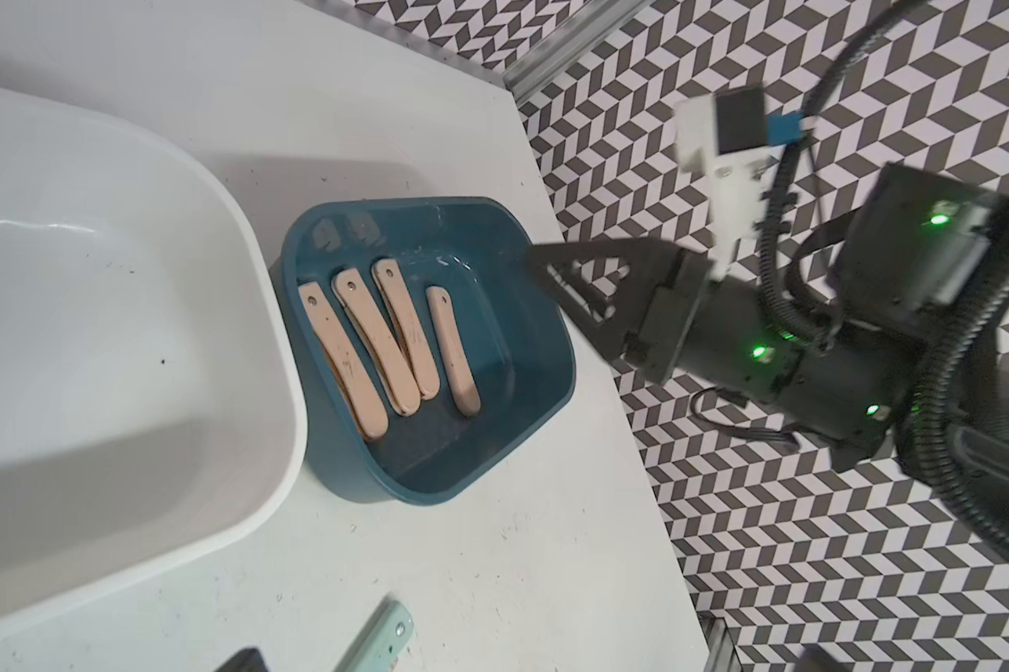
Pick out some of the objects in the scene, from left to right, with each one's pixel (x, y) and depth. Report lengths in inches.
1. beige knife handle: [363, 399]; 13.6 in
2. beige knife handle: [387, 273]; 15.3 in
3. beige knife handle: [398, 381]; 14.6 in
4. beige knife handle: [466, 398]; 16.4 in
5. blue plastic bin: [517, 343]; 18.7 in

